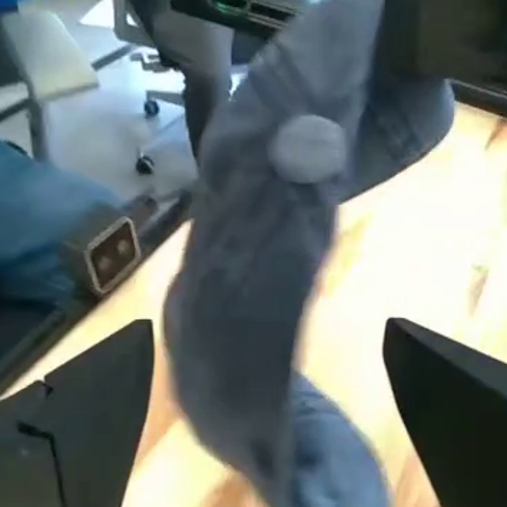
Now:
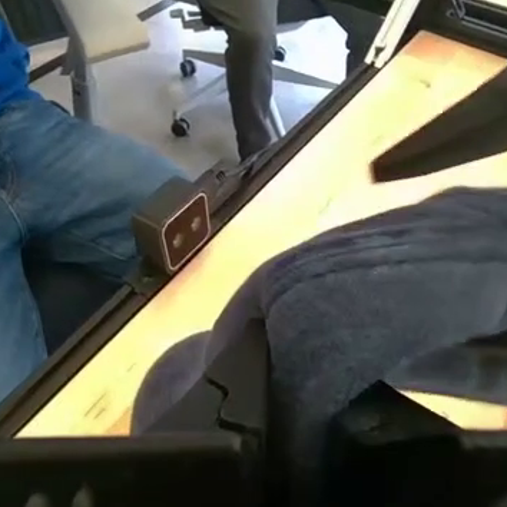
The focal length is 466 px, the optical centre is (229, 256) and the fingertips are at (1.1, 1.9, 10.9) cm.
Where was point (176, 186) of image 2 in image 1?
[101, 211]
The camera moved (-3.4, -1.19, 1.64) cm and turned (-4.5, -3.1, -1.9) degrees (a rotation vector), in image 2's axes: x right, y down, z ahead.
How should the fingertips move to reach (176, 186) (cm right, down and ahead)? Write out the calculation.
In image 1: (101, 211)
Lens distortion: small
With the camera's turn undone = (101, 211) rotated by (4.5, 3.1, 1.9) degrees = (129, 171)
Disparity in x = 129 - 176 = -47 px
Pixels from centre = 129 - 229 = -100 px
Depth = (focal length * move right - pixels from centre * move ahead) / disparity = (466 * (-3.4) - (-100) * 1.64) / (-47) = (-1584.4 - (-164)) / (-47) = -1420.4 / (-47) = 30.2 cm
Right of the camera = (x - centre x) * depth / focal length = (176 - 229) * 30.2 / 466 = -3.4 cm
Down from the camera = (y - centre y) * depth / focal length = (186 - 256) * 30.2 / 466 = -4.5 cm
Offset = (right, down, depth) - fingertips = (-3.4, -4.5, 30.2) - (1.1, 1.9, 10.9) = (-4.5, -6.4, 19.3) cm
Would closing now pinch that exact spot? no
